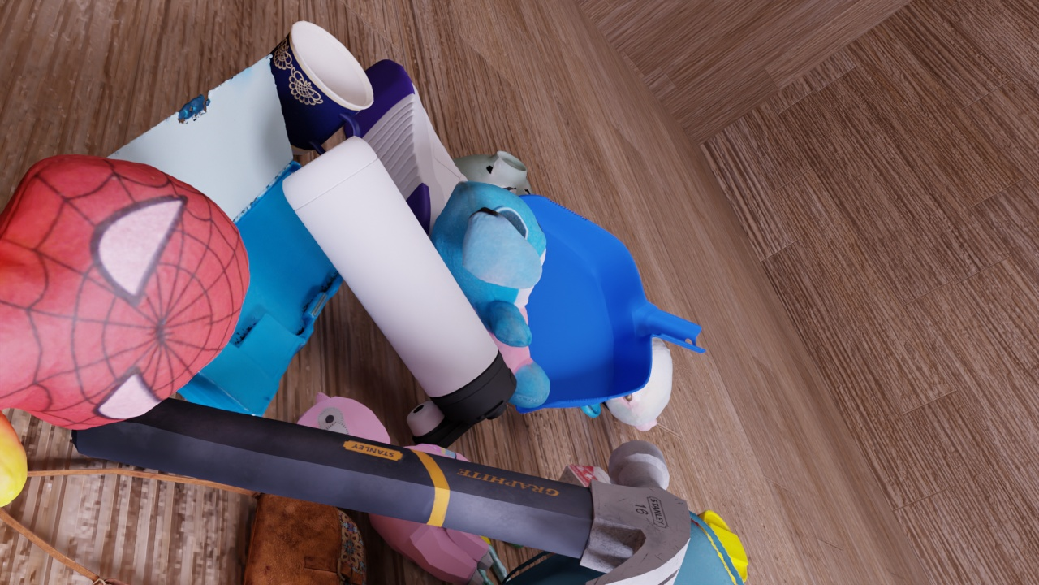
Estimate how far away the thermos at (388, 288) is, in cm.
54.5
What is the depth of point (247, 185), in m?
0.476
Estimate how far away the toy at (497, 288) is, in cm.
65.6
